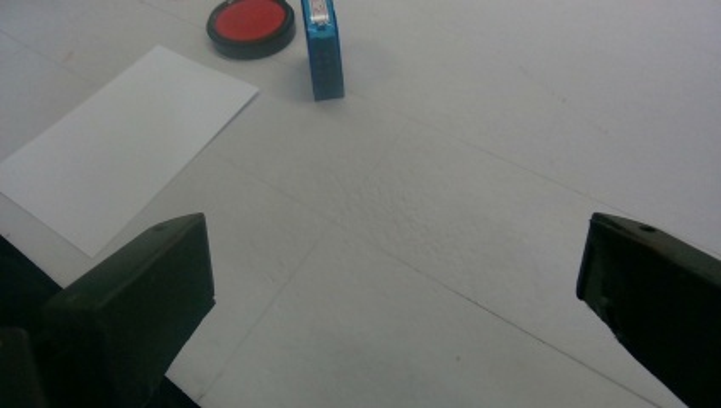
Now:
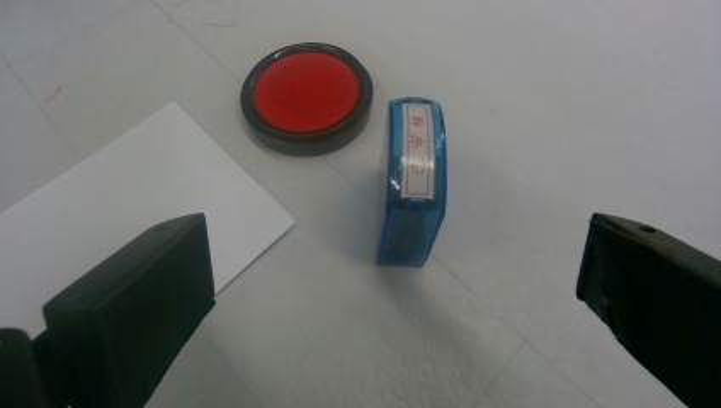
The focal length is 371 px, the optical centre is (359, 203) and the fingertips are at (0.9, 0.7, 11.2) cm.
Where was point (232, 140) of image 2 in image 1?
[205, 58]
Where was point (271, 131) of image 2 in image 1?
[230, 43]
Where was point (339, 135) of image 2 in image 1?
[277, 37]
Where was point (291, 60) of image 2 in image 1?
[238, 3]
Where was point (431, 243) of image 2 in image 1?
[340, 66]
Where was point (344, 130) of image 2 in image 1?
[280, 33]
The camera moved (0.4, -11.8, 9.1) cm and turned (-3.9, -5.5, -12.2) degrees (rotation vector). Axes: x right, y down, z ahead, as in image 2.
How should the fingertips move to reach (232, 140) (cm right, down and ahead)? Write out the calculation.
Match in image 1: (205, 58)
Lens distortion: small
Without the rotation = (205, 58) rotated by (3.9, 5.5, 12.2) degrees = (277, 7)
Parallax in y = 7 − 140 = -133 px
Pixels from centre = 7 − 203 = -196 px
Depth = (focal length × move down − pixels from centre × move ahead) / parallax = (371 × (-11.8) − (-196) × 9.1) / (-133) = (-4377.8 − (-1783.6)) / (-133) = -2594.2 / (-133) = 19.5 cm
Right of the camera = (x − centre x) × depth / focal length = (232 − 359) × 19.5 / 371 = -6.7 cm
Down from the camera = (y − centre y) × depth / focal length = (140 − 203) × 19.5 / 371 = -3.3 cm
From the fingertips = (right, down, depth) − fingertips = (-6.7, -3.3, 19.5) − (0.9, 0.7, 11.2) = (-7.6, -4.0, 8.3) cm
If I closed now, would that point be between the fingertips? no
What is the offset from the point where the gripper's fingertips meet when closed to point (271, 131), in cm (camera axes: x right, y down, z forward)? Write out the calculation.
Match in image 1: (230, 43)
Lens distortion: small
Without the rotation = (230, 43) rotated by (3.9, 5.5, 12.2) degrees = (304, -4)
Parallax in y = -4 − 131 = -135 px
Pixels from centre = -4 − 203 = -207 px
Depth = (focal length × move down − pixels from centre × move ahead) / parallax = (371 × (-11.8) − (-207) × 9.1) / (-135) = (-4377.8 − (-1883.7)) / (-135) = -2494.1 / (-135) = 18.5 cm
Right of the camera = (x − centre x) × depth / focal length = (271 − 359) × 18.5 / 371 = -4.4 cm
Down from the camera = (y − centre y) × depth / focal length = (131 − 203) × 18.5 / 371 = -3.6 cm
From the fingertips = (right, down, depth) − fingertips = (-4.4, -3.6, 18.5) − (0.9, 0.7, 11.2) = (-5.3, -4.3, 7.3) cm
If I closed now, would that point be between the fingertips? no
